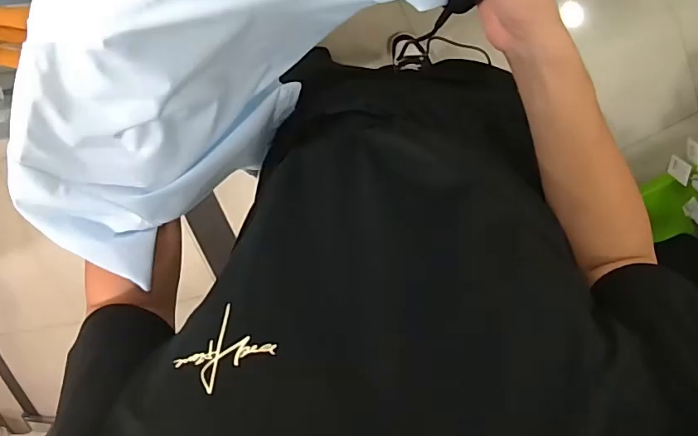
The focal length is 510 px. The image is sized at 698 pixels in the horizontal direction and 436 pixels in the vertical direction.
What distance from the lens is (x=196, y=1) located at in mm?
310

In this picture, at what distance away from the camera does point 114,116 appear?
350 millimetres

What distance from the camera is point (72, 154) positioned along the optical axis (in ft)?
1.160

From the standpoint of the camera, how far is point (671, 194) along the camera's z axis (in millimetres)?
1185

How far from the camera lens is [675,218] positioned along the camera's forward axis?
102.9 centimetres

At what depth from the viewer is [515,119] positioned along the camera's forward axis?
480mm
